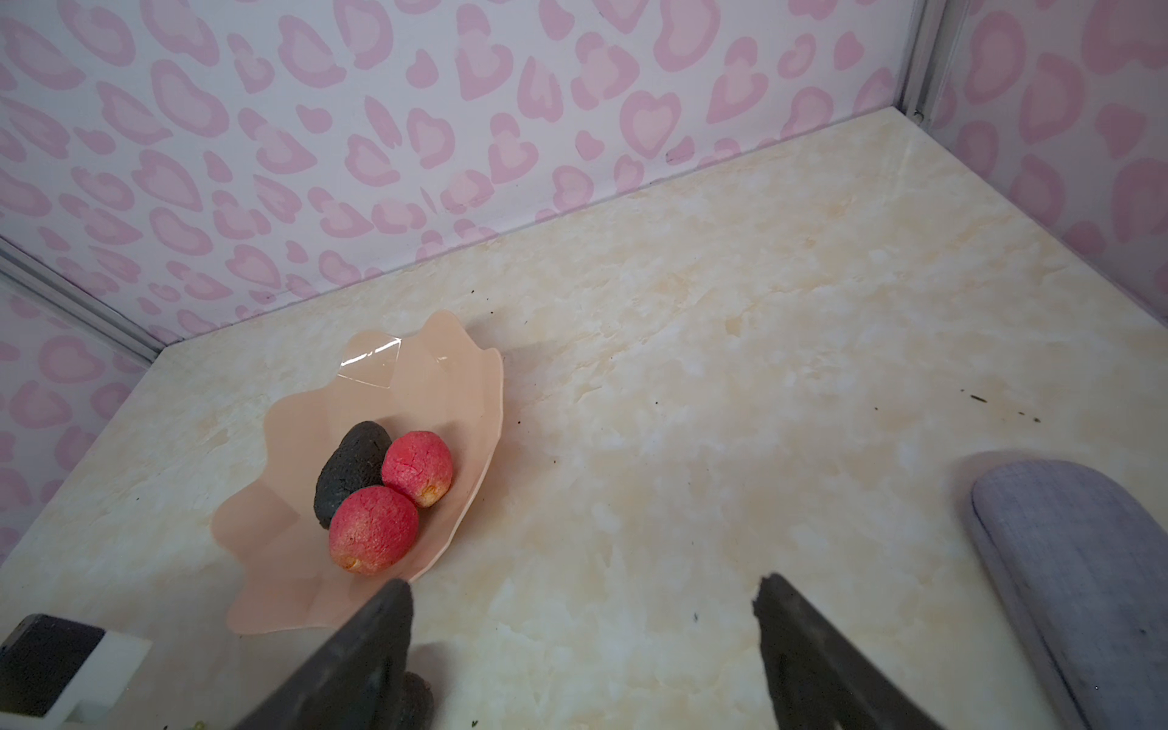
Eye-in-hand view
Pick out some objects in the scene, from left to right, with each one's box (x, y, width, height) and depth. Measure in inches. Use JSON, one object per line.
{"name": "pink scalloped bowl", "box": [210, 311, 293, 323], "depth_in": 15.6}
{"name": "dark green avocado", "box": [314, 421, 78, 108], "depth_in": 12.8}
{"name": "red round fruit", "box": [329, 485, 90, 90], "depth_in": 10.8}
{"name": "red round fruit", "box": [381, 431, 72, 77], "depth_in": 12.1}

